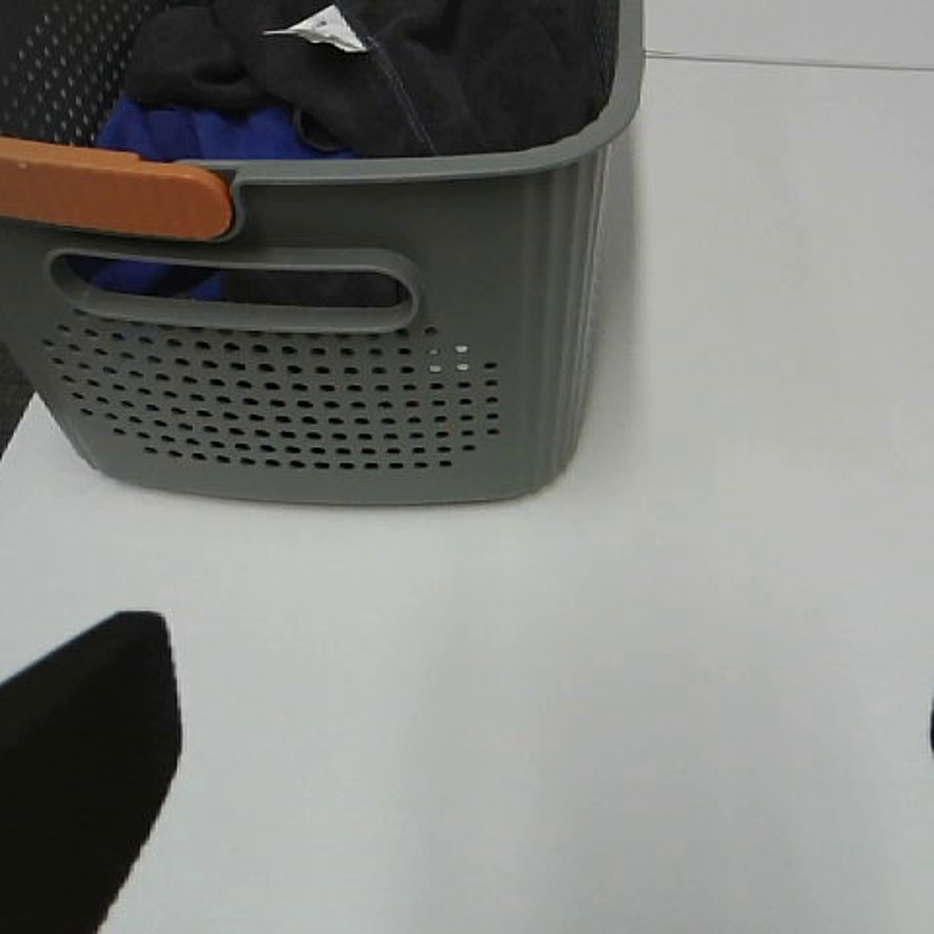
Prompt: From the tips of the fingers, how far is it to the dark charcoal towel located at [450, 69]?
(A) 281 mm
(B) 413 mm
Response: B

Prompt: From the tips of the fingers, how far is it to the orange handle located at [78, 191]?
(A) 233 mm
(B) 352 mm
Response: A

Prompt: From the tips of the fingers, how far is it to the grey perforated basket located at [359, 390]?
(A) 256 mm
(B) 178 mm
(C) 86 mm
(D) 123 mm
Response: A

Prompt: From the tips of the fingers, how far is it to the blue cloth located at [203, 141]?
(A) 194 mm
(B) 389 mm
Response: B

